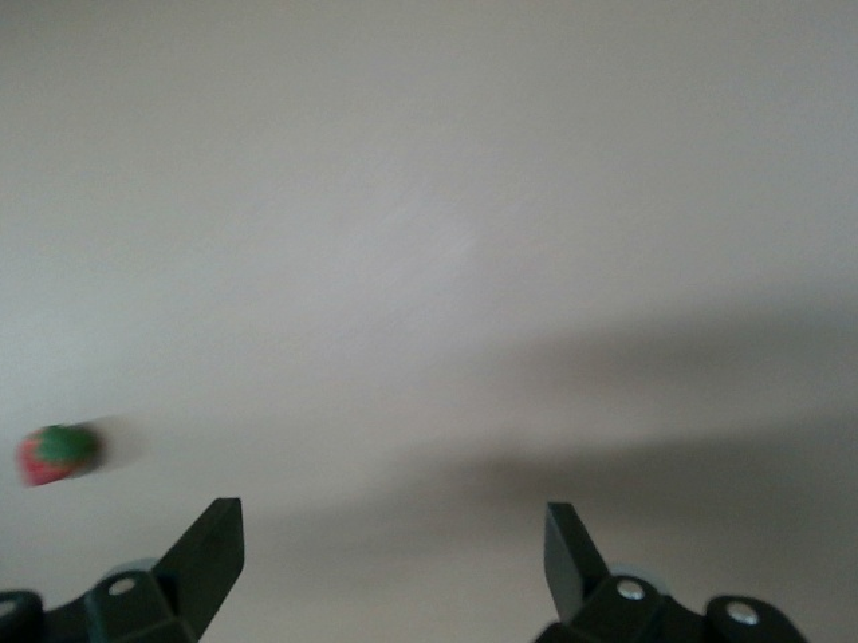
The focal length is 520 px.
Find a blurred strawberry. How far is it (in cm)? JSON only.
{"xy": [58, 452], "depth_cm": 29.6}
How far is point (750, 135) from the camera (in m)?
0.217
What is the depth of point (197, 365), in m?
0.286
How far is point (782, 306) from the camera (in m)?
0.219
